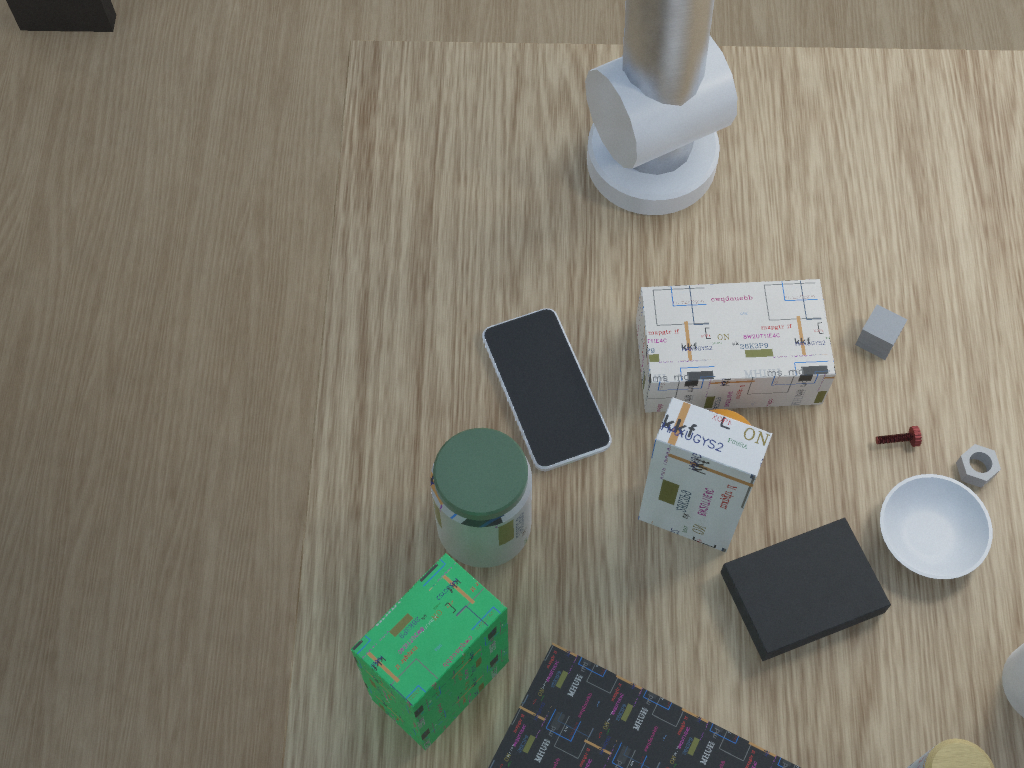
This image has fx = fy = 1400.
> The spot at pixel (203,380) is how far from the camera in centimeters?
212 cm
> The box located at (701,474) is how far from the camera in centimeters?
113 cm
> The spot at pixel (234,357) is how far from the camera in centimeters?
214 cm
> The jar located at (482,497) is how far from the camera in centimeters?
114 cm
